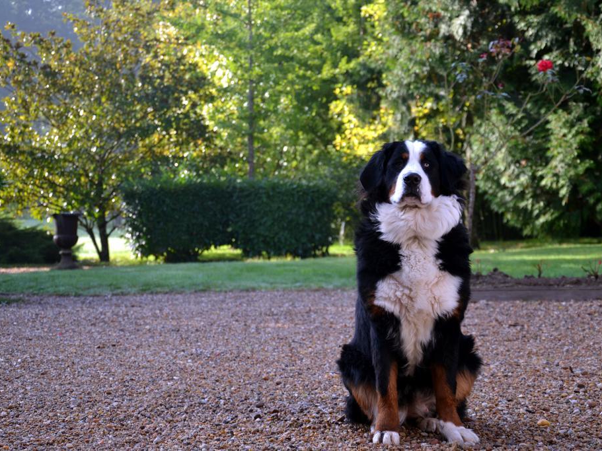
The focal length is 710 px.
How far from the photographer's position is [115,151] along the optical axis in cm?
1772

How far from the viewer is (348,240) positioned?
72.8 ft

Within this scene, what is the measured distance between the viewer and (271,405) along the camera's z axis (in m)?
4.45

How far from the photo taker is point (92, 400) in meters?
4.57

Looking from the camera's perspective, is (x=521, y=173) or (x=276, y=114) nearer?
(x=521, y=173)

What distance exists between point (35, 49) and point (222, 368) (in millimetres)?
27018

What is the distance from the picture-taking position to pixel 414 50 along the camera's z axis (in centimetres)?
1729

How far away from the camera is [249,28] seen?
1941cm

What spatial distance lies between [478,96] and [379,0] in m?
10.1

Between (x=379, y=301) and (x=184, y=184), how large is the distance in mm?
12892

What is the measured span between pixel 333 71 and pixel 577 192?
786 cm

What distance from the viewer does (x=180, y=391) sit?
189 inches

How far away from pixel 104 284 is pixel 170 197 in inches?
213

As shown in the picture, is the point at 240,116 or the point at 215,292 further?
the point at 240,116

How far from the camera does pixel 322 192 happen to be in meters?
16.2

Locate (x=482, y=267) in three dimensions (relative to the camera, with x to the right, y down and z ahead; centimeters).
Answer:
(295, 69, 1163)

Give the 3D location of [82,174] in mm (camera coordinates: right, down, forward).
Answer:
(-5233, -1221, 17043)

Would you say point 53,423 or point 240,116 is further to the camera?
point 240,116

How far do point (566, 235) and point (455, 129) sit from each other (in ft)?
13.3

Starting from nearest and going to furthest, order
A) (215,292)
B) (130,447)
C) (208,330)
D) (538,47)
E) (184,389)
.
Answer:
(130,447) < (184,389) < (208,330) < (215,292) < (538,47)

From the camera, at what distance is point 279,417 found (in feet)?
13.5

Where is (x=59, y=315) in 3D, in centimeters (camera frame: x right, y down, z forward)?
(-262, 98, 771)

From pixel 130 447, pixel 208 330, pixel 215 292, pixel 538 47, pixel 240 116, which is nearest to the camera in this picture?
pixel 130 447
